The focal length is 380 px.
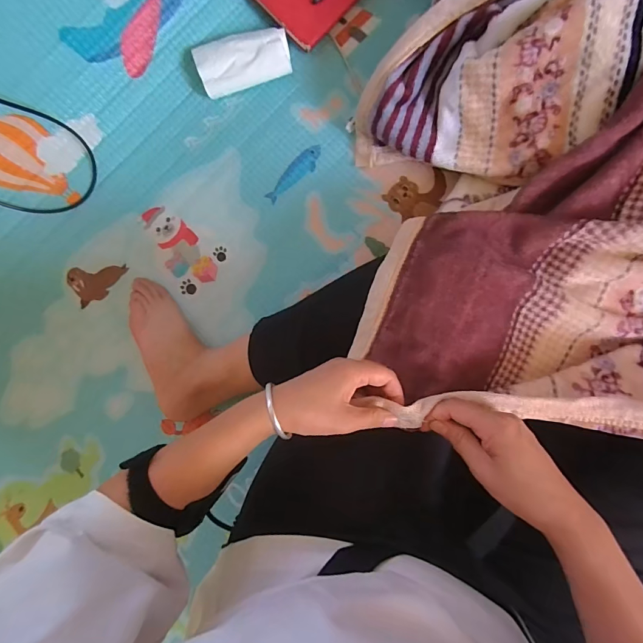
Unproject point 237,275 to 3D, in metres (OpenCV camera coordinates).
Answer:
(-0.127, -0.071, 0.583)

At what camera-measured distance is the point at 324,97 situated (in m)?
0.576

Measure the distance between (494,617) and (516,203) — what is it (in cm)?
43.3

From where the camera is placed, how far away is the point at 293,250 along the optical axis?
0.575m

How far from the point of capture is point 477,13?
0.462m

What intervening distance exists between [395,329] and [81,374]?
1.614 ft

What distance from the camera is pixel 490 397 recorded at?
351 millimetres

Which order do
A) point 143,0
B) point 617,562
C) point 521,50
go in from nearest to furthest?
point 617,562, point 521,50, point 143,0

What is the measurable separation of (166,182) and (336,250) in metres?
0.296

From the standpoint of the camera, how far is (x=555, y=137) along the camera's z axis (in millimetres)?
437

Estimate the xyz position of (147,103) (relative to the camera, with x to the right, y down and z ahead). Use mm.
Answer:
(-272, -341, 601)

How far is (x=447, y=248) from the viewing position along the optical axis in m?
0.419

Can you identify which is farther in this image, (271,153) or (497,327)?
(271,153)

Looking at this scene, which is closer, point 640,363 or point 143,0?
point 640,363

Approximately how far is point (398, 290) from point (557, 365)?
0.695ft

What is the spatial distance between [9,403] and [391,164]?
70.7cm

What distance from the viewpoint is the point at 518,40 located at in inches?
16.87

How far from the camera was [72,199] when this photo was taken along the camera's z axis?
615mm

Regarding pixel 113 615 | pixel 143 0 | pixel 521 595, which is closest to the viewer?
pixel 113 615

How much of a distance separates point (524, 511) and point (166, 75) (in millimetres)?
723

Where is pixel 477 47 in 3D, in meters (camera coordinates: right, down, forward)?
(0.192, -0.336, 0.472)

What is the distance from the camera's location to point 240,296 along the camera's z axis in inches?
22.70
